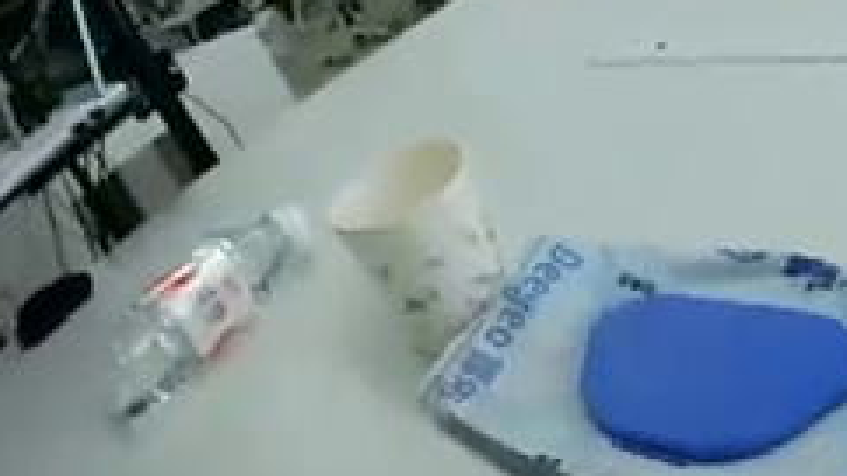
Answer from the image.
1. Horizontal direction for moving the cup to the bottle? (left/right)
left
2. Is the cup narrow enough to go between the gripper's fingers at their full opening of 66 mm? Yes or no?
yes
3. Seen from the camera, does the cup appear farther or closer than the bottle?
closer
